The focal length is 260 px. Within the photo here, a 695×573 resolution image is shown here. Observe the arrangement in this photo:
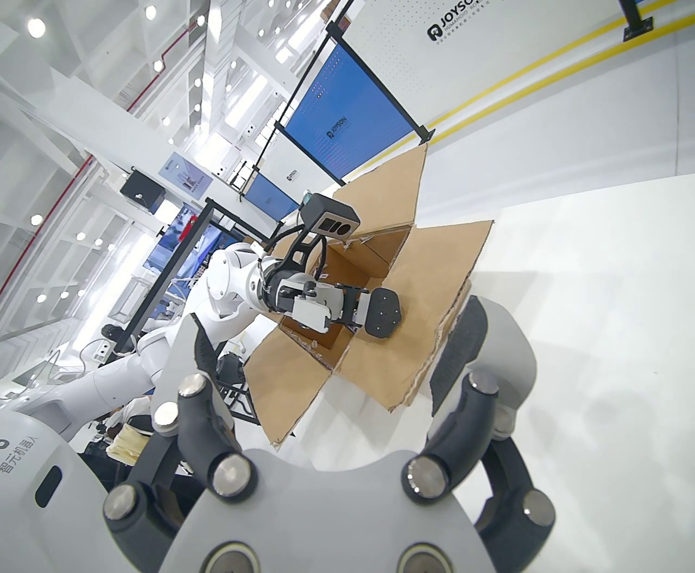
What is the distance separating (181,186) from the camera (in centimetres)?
368.4

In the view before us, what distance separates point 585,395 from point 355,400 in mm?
363

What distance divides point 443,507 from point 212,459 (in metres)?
0.055

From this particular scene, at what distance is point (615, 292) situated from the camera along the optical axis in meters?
0.279

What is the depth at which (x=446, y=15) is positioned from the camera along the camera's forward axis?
59.61 inches

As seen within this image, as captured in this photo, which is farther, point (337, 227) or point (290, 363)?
point (290, 363)

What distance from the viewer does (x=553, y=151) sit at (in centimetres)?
123.9

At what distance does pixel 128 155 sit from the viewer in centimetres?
344.0

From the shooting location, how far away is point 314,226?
0.302 meters

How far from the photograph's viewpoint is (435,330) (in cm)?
28.7

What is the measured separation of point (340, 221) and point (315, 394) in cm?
22.2

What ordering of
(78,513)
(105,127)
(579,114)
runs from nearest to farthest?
(78,513)
(579,114)
(105,127)

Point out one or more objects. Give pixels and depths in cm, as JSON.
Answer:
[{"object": "box", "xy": [405, 326], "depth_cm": 32.0}]

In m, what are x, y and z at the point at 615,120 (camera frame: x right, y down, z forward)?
(1.167, -0.695, 1.044)

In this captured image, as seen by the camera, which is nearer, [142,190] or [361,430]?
[361,430]

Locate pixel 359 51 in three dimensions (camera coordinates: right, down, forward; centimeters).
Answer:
(9.2, -171.3, 190.1)

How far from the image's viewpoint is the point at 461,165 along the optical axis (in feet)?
5.878

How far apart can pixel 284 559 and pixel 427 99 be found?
254.4 centimetres
